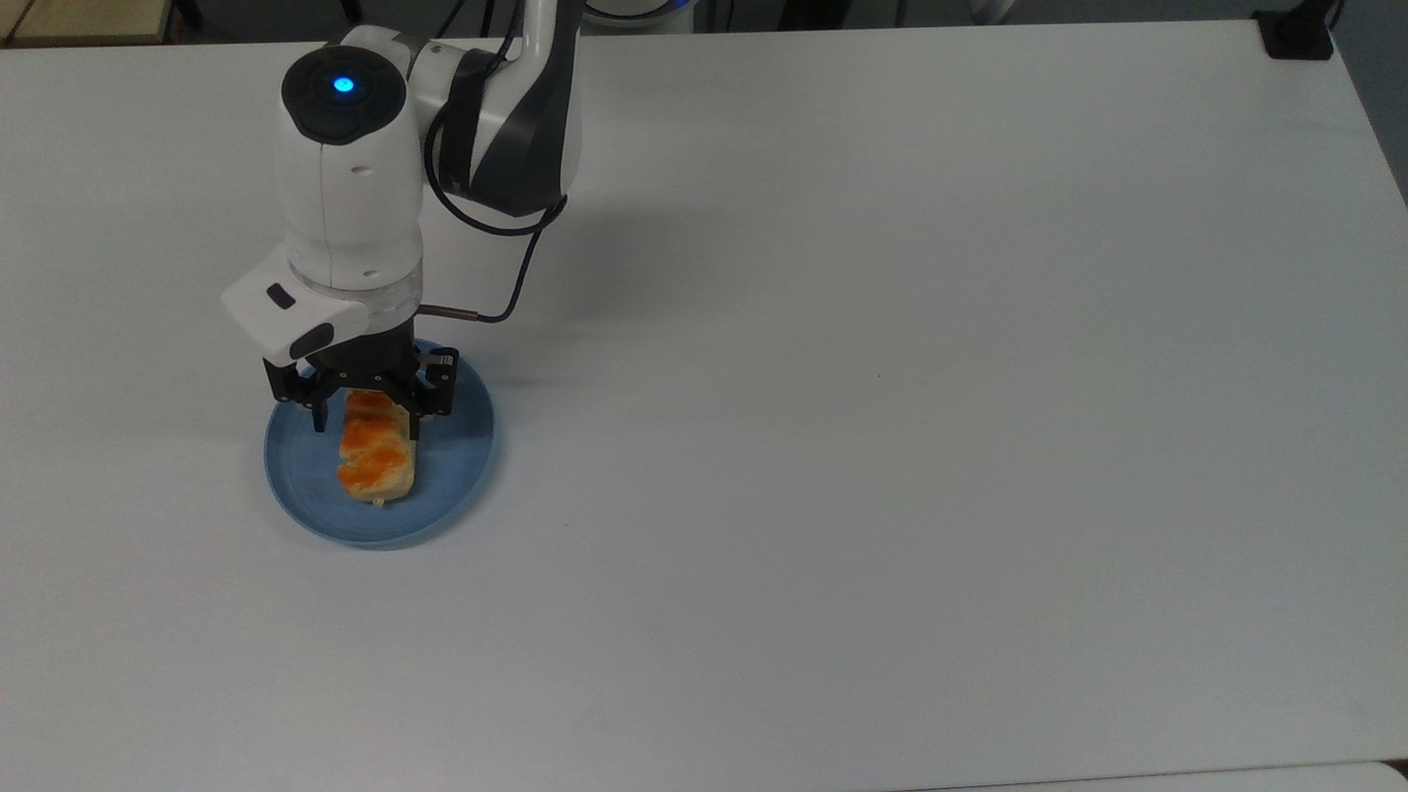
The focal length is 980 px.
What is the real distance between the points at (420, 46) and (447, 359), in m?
0.239
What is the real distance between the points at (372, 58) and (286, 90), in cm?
5.2
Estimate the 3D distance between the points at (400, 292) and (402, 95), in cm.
14.3
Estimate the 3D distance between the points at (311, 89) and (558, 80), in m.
0.160
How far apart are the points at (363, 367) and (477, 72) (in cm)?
22.8
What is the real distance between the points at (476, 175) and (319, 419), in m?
0.281
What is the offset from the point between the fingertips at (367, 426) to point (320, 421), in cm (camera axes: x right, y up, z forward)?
-3.0, 0.4, -2.8
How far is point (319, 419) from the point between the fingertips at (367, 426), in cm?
4.3
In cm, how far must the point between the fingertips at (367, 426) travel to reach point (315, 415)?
4.9
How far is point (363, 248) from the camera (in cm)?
61.3
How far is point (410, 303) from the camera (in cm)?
68.5
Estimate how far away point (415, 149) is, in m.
0.592
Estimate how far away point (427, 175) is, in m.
0.666
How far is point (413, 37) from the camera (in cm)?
65.2
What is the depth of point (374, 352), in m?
0.706
